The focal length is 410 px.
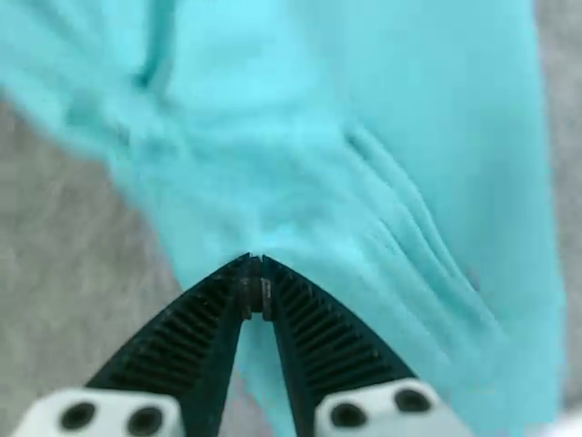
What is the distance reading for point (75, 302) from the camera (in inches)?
6.35

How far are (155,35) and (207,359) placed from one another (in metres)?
0.085

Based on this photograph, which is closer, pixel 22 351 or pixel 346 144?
pixel 346 144

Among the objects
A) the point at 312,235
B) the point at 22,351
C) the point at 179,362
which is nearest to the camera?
the point at 179,362

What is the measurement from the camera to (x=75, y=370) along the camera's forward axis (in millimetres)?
178

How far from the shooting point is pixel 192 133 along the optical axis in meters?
0.125

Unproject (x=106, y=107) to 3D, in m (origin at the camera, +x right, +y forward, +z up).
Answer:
(-0.053, 0.123, 0.031)

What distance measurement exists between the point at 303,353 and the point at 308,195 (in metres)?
0.054

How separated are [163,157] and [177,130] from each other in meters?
0.010

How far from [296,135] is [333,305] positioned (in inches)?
1.99

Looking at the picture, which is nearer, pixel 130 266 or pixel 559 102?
pixel 559 102

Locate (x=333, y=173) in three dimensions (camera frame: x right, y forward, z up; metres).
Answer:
(0.015, 0.128, 0.012)

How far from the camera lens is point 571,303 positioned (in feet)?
0.503

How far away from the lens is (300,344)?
9.7cm

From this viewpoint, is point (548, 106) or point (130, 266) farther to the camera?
point (130, 266)

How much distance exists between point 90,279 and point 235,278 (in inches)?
2.67

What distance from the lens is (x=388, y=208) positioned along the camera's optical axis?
0.132 m

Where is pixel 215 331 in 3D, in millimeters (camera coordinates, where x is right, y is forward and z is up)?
(-17, 100, -29)

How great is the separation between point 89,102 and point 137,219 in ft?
0.135

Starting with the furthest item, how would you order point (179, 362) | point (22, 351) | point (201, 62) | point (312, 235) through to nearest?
point (22, 351)
point (312, 235)
point (201, 62)
point (179, 362)

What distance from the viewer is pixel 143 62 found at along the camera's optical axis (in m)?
0.117

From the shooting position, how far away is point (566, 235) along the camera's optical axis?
14.0 centimetres

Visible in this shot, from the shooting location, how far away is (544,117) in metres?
0.123
